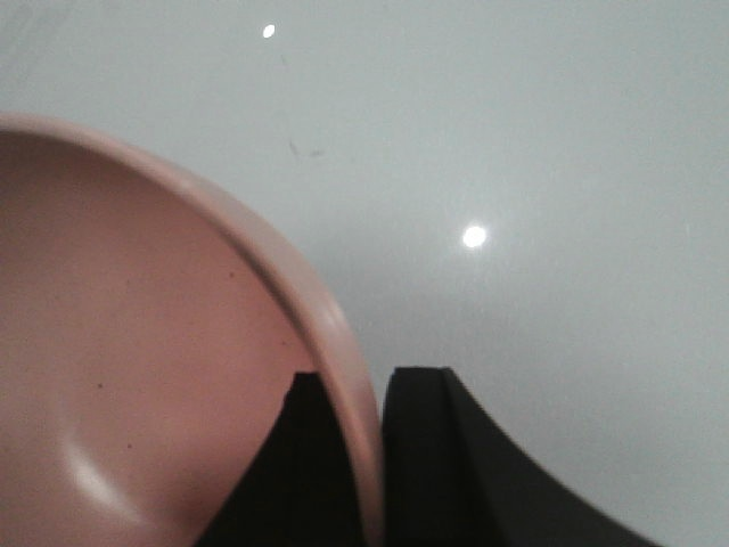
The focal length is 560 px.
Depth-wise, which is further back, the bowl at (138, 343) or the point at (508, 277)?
point at (508, 277)

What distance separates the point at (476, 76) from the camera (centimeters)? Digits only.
36.5

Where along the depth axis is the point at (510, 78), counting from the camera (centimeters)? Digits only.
35.4

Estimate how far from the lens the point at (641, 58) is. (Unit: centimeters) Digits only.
32.5

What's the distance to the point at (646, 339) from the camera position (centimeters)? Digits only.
24.7

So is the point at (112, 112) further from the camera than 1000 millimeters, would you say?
nope

